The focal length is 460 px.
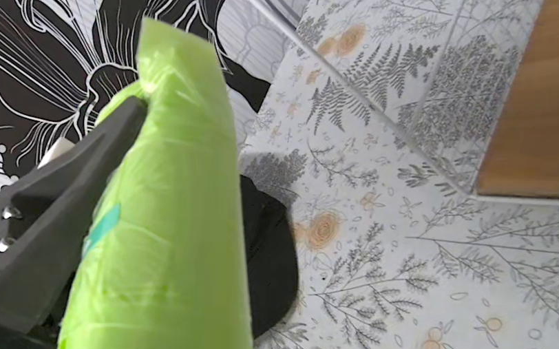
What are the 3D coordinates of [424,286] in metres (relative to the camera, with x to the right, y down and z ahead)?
(0.101, 0.079, 0.378)

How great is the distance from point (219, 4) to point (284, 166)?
0.283m

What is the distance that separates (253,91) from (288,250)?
333mm

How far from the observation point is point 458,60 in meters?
0.465

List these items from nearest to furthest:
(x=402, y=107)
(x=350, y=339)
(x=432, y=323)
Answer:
(x=432, y=323) → (x=350, y=339) → (x=402, y=107)

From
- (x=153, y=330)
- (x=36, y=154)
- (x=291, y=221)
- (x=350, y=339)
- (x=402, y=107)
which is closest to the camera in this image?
(x=153, y=330)

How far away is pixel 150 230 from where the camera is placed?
4.24 inches

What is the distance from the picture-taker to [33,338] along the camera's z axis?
13.3cm

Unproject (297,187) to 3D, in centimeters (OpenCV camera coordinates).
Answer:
(1.5, 1.5, 54.2)

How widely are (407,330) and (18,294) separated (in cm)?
30.5

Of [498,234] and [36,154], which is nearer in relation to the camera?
[498,234]

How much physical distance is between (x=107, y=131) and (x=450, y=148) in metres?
0.337

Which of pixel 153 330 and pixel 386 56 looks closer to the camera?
pixel 153 330

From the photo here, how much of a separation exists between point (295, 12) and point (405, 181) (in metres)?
0.414

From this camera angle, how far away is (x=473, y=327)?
1.116 ft

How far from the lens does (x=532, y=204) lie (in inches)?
14.04

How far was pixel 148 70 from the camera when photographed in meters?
0.144

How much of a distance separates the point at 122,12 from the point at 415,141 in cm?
41.4

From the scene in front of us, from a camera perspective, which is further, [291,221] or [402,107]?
[291,221]

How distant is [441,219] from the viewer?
39.6 centimetres

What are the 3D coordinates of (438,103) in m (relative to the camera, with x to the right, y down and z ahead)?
(0.129, -0.054, 0.457)

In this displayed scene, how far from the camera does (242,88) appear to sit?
744 mm

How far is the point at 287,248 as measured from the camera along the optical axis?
49.3 cm
